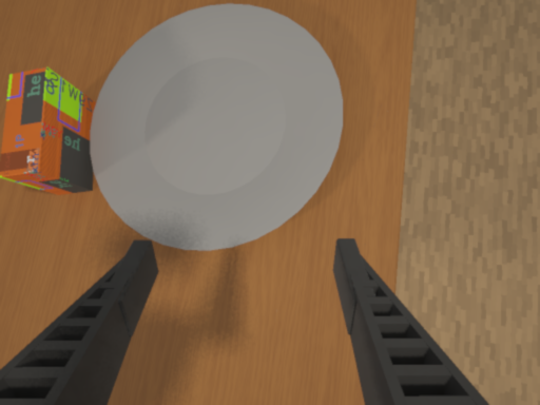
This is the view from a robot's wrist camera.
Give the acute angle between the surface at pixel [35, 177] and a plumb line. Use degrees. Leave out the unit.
1

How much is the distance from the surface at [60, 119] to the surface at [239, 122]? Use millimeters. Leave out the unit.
173

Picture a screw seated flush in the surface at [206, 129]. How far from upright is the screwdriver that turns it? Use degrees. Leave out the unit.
0

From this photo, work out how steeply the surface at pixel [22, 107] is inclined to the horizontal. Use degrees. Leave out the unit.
0

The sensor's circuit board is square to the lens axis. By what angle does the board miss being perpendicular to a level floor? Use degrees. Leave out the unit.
74

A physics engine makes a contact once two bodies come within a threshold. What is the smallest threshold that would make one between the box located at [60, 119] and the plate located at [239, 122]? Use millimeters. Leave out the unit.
6

